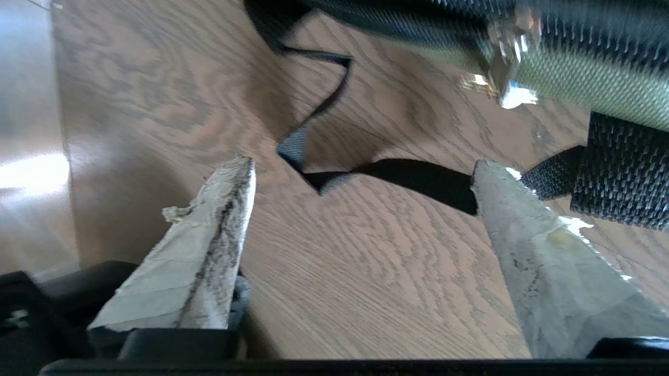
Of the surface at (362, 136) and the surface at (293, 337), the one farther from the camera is the surface at (293, 337).
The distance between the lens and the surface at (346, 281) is 33.9 cm.
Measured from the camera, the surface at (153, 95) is 41.3 cm away.
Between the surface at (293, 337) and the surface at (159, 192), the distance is 27.3 cm.
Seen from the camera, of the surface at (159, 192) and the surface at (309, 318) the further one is the surface at (159, 192).
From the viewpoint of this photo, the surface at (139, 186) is 50.0 cm away.
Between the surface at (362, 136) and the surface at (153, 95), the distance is 29.0 cm.
